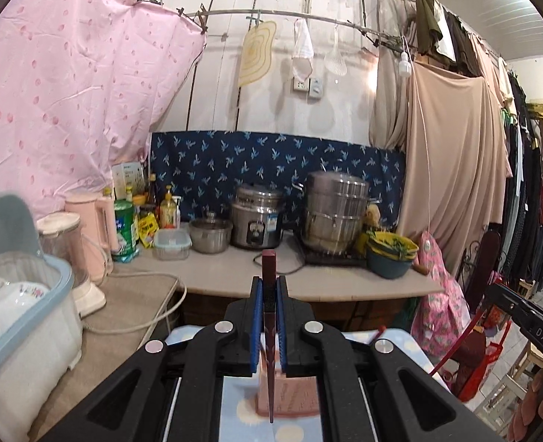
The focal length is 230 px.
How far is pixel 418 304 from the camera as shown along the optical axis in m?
0.885

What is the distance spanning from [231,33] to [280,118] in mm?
657

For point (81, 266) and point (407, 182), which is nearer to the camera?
point (81, 266)

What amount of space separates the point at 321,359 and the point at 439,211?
1.459m

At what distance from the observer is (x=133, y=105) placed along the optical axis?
2.583 ft

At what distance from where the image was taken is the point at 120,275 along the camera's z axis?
1.904 ft

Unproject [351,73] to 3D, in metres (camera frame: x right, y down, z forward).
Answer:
(0.510, -0.930, 1.158)

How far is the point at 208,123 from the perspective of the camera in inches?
46.60

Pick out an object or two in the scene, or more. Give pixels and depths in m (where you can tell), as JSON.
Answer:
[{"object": "pink holder", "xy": [287, 398], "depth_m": 0.290}, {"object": "dark chopstick", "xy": [269, 339]}]

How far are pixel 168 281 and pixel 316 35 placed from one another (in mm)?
1541

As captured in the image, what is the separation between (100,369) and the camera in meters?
0.265

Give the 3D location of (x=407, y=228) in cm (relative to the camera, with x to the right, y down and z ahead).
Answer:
(78.9, 4.4, 115.4)

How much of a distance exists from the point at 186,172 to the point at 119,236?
58.9 centimetres

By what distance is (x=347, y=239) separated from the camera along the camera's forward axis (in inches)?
35.71

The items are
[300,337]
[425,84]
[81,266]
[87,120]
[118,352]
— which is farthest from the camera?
[425,84]

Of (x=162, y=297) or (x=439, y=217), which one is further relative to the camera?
(x=439, y=217)

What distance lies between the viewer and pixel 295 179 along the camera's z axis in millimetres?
1189

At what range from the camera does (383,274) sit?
85.3cm
